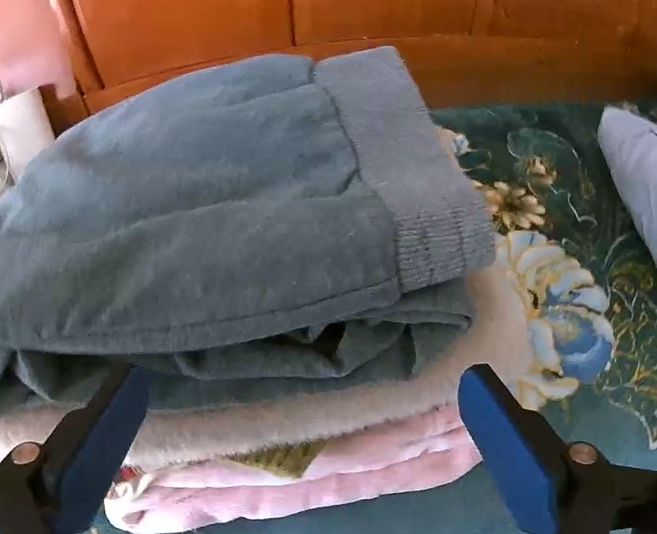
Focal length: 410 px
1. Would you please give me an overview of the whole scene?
A pile of folded fabrics rests on a dark green cloth with a pattern of flowers, and a grey-blue garment with a ribbed edge lies on top of fuzzy cream and pink layers. Behind it is a reddish-brown wooden panel, with a pale lavender-grey item at the right edge. Two black gripper jaws with blue pads reach in from the bottom corners.
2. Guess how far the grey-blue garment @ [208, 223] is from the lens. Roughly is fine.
14 cm
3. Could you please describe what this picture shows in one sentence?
A stack of folded fabric items, with a grey-blue garment on top and cream and pink layers beneath, sits on a dark green floral cloth in front of a gripper's two jaws.
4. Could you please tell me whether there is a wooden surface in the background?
Yes, there is a reddish-brown wooden panel at the back.
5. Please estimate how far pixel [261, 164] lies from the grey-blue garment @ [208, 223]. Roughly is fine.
4 cm
